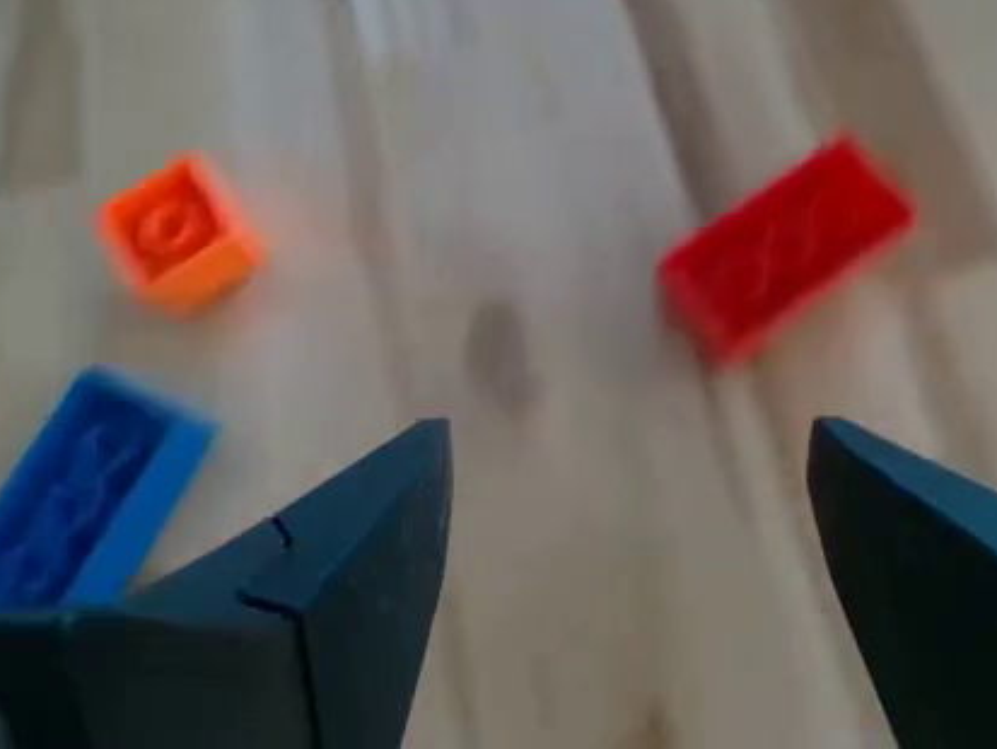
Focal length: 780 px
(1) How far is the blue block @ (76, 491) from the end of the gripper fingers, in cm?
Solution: 15.7 cm
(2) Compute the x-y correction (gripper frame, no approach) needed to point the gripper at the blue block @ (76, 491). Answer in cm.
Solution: left 13.2 cm; down 5.2 cm
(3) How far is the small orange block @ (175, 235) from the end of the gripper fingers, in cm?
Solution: 16.8 cm
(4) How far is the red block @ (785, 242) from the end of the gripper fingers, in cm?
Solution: 11.3 cm
